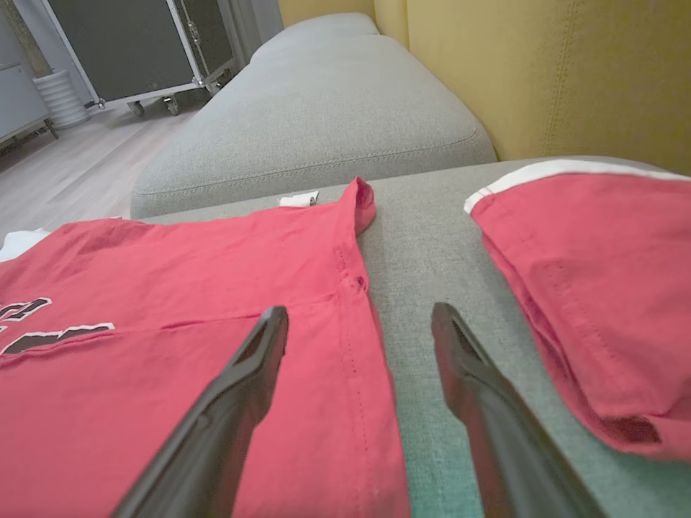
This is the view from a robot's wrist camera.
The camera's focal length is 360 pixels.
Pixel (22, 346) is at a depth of 19.5 centimeters.
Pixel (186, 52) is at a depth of 220.8 centimeters.
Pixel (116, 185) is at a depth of 155.2 centimeters.
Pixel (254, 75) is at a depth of 90.1 centimeters.
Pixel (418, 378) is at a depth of 14.9 centimeters.
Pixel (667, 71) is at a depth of 36.6 centimeters.
